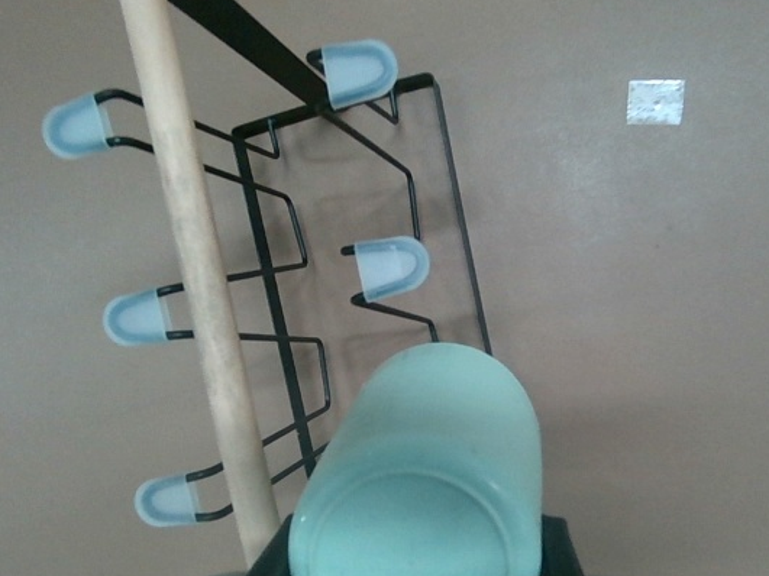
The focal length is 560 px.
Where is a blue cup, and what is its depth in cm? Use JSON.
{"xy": [416, 528], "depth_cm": 11.6}
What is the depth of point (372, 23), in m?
0.332
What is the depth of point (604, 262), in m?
0.325
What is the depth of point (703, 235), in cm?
31.5
